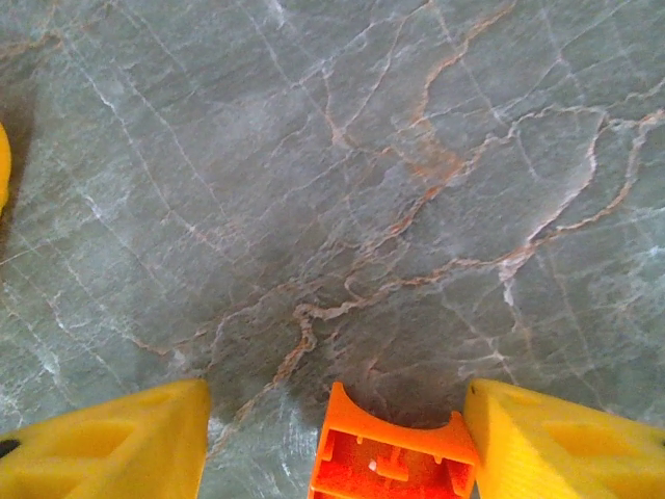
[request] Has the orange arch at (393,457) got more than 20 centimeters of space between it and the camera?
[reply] No
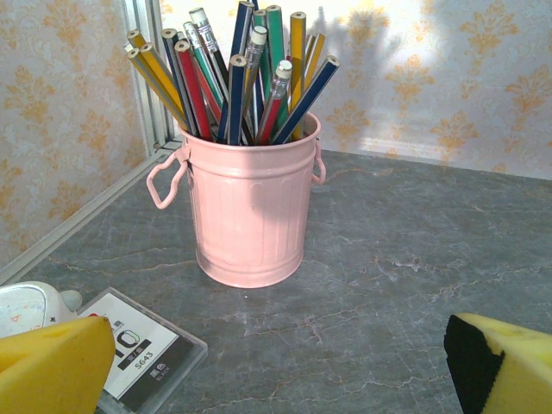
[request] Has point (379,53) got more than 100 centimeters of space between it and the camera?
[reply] No
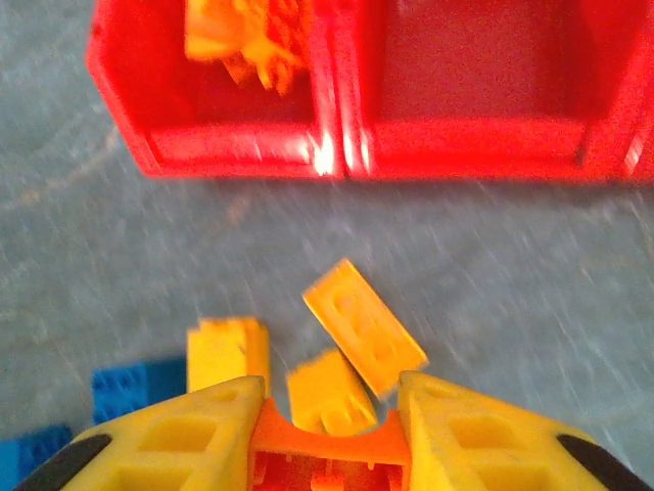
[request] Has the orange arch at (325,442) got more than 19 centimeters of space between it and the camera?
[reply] No
